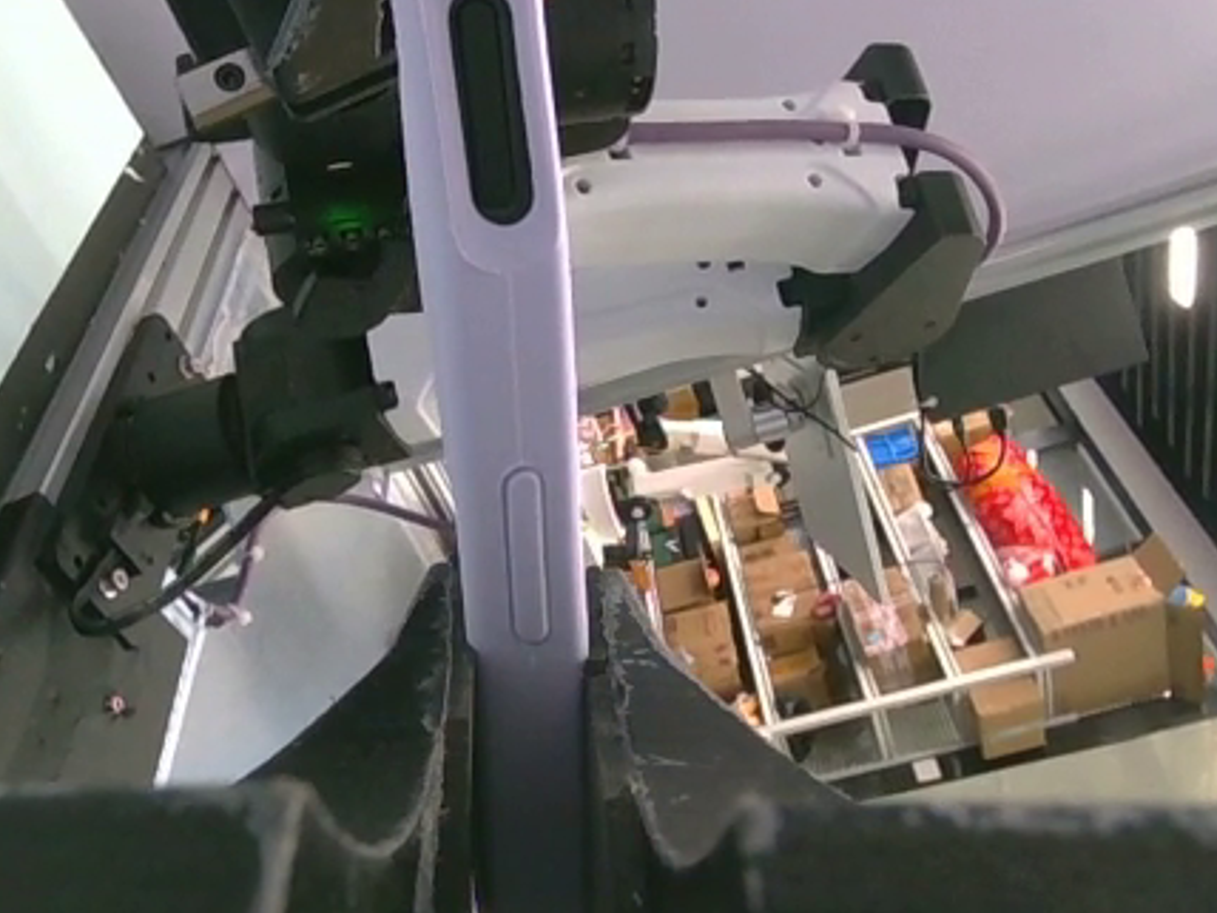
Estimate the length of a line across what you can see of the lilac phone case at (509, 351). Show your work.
True size ≈ 1.3 cm
Edges: (433, 359), (572, 346)
Size in the image = sqrt((572 - 433)^2 + (359 - 346)^2) = 140 px
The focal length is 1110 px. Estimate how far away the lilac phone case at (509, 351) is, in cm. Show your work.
Distance = focal length * true size / size in the image = 1110 * 1.3 / 140 = 10.3 cm
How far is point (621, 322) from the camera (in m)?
0.500
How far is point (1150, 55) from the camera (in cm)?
79.7
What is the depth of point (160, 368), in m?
0.611
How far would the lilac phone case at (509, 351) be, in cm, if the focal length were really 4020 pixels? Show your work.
Distance = focal length * true size / size in the image = 4020 * 1.3 / 140 = 37.3 cm
